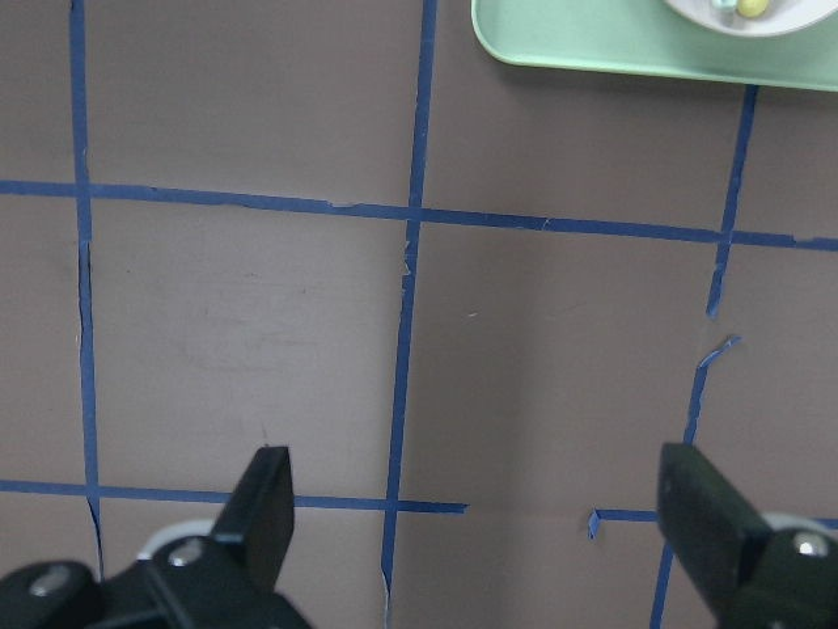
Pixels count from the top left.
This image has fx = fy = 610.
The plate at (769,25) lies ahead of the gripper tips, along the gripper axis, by 31.8 centimeters.
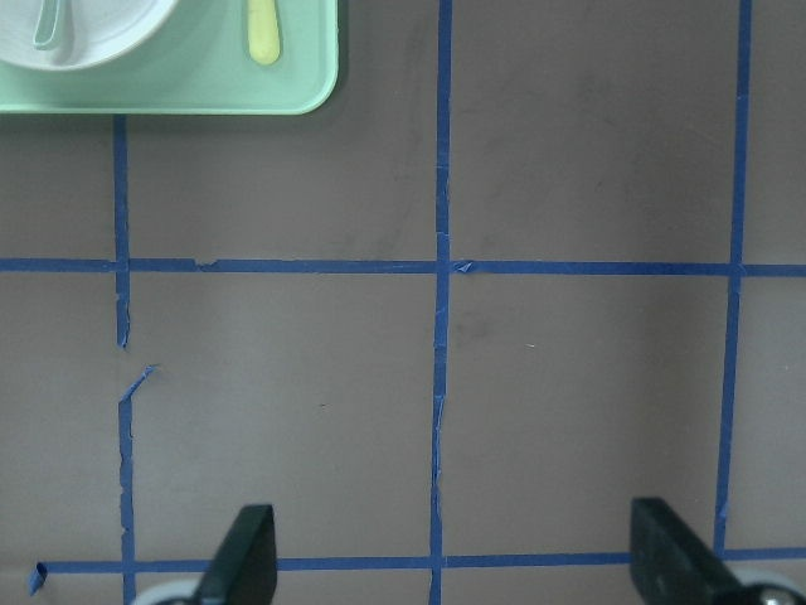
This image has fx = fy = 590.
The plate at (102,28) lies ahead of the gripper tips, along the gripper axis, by 28.8 centimeters.
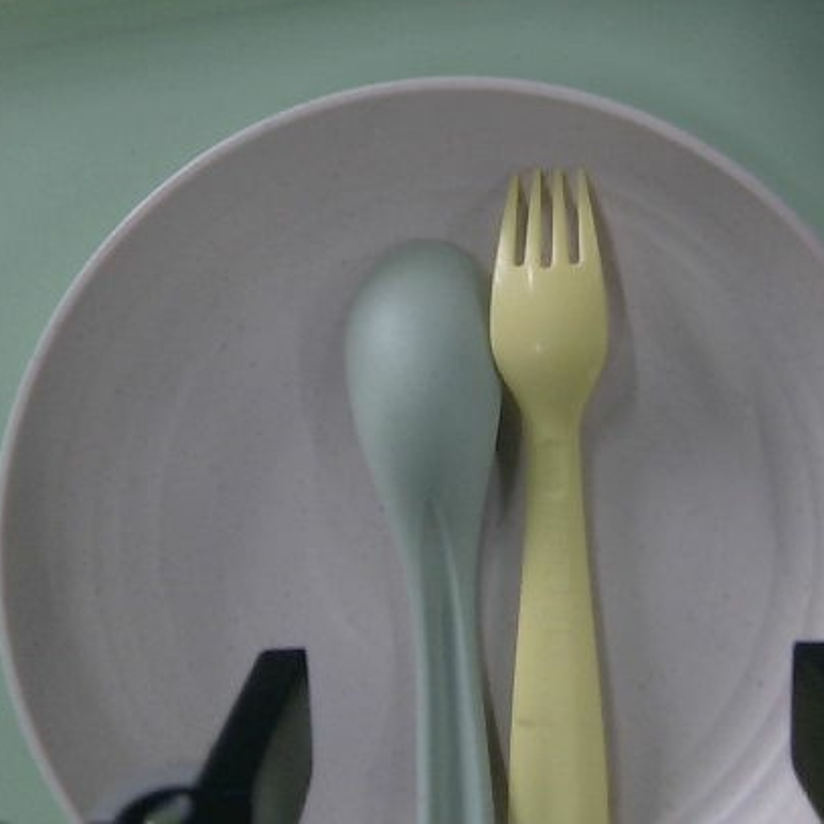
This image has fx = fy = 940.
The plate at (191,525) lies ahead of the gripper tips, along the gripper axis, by 6.3 centimeters.
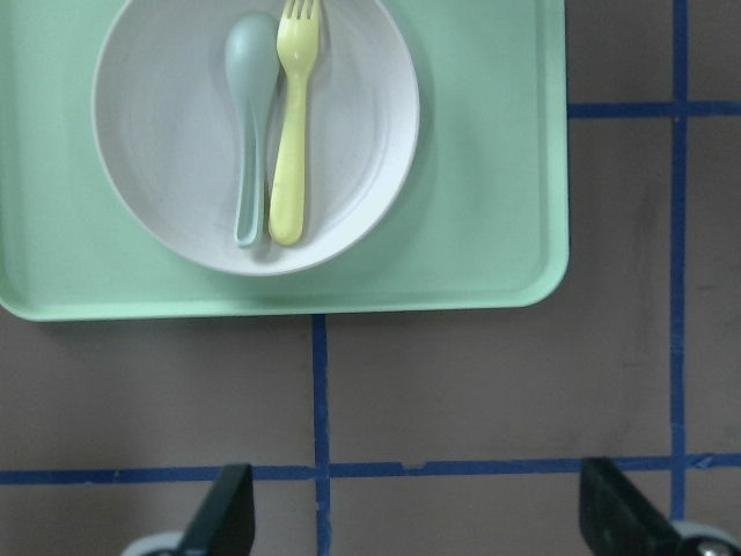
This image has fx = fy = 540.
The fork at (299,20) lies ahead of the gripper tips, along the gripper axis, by 19.5 centimeters.
